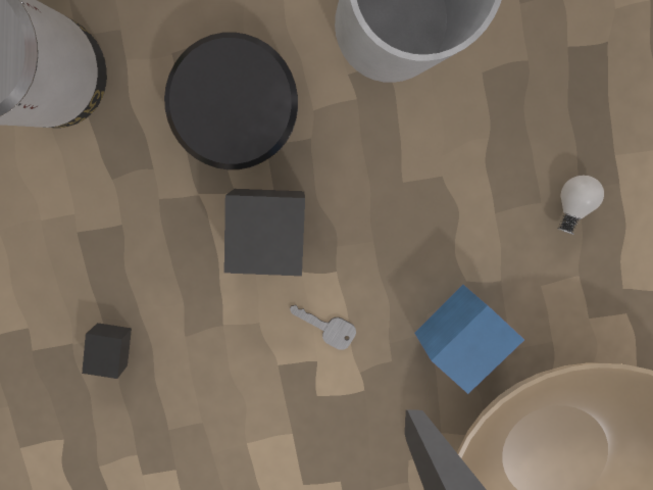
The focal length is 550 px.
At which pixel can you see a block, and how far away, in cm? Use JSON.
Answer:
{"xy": [467, 339], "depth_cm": 35.9}

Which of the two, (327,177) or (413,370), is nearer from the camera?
(327,177)

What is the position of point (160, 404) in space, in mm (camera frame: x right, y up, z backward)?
(-127, -122, -413)

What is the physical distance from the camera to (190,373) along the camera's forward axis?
410 mm

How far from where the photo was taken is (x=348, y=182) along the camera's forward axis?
390 millimetres

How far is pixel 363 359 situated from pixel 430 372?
0.051 metres

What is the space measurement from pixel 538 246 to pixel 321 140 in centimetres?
17.3

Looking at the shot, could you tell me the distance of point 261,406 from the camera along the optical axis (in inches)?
16.44

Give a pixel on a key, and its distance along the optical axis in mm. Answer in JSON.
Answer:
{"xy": [330, 329], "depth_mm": 405}

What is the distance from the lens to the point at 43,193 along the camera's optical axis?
380 mm

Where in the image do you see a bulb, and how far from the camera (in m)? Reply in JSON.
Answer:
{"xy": [580, 200], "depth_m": 0.376}

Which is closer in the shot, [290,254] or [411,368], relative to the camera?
[290,254]

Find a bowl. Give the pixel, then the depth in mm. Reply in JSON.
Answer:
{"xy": [596, 433], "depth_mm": 430}

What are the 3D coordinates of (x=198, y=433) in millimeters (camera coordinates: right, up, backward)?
(-99, -146, -419)

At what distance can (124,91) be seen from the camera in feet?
1.214

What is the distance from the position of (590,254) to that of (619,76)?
124 mm

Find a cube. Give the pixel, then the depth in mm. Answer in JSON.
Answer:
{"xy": [264, 232], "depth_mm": 343}

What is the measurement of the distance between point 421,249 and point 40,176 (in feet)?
0.910

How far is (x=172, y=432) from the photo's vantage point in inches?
16.46

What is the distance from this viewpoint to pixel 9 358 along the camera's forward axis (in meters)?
0.401

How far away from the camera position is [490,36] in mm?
376

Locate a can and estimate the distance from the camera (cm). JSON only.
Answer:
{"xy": [231, 101], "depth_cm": 34.1}
